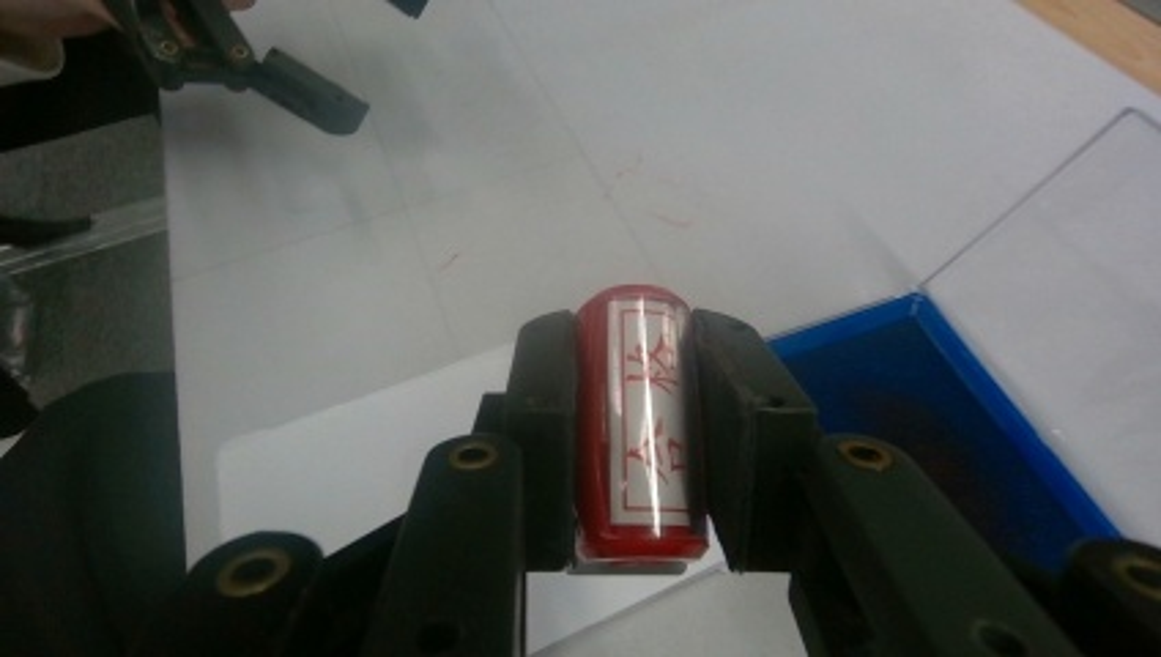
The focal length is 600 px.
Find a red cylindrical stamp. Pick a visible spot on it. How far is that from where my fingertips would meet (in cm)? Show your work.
Where the fingertips would meet: at (626, 362), depth ≈ 11.2 cm
Red cylindrical stamp: at (639, 491), depth ≈ 8.2 cm
Ahead = object depth - fingertip depth = 8.2 - 11.2 = -3.0 cm
Right of the fingertips ≈ -0.1 cm
Down from the fingertips ≈ 1.6 cm
Total distance = √(ahead² + right² + down²) = √((-3.0)² + (-0.1)² + 1.6²) = 3.4 cm
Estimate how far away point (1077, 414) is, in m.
0.222
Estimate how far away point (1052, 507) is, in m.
0.189
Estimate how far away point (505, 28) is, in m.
0.356
